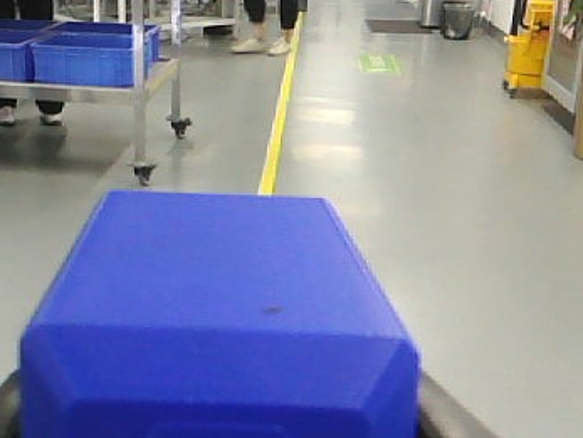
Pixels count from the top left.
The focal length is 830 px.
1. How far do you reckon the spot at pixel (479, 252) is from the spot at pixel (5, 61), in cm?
Straight line: 192.3 cm.
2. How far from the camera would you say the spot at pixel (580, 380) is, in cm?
The spot at pixel (580, 380) sits about 213.9 cm away.
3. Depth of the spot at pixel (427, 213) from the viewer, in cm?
Close to 318.3 cm.
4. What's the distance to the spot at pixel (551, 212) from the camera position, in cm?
The depth is 327.9 cm.
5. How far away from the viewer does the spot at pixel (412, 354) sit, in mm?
Somewhere near 96 mm.
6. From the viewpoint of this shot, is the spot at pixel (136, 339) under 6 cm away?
no
